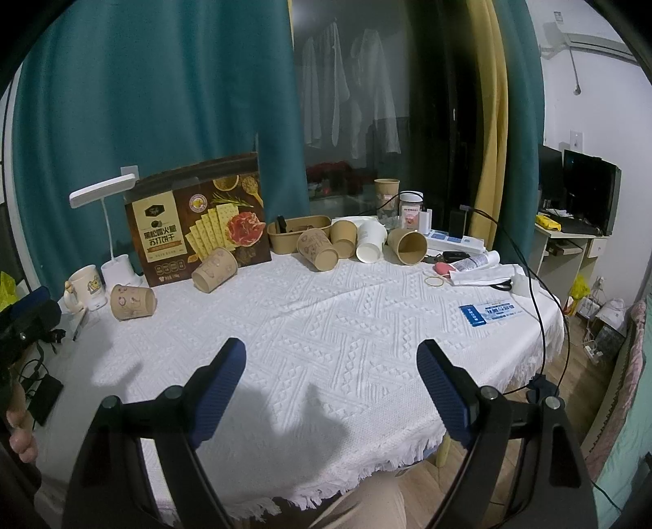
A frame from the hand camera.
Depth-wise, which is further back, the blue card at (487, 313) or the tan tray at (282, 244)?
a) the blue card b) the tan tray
b
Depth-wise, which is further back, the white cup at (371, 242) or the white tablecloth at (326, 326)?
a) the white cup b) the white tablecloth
a
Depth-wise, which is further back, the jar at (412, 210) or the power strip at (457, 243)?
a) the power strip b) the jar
b
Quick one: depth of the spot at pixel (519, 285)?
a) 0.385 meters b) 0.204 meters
a
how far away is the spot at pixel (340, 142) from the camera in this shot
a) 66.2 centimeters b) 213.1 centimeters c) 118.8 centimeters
c
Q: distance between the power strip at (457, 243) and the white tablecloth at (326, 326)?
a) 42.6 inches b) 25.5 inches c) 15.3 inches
c
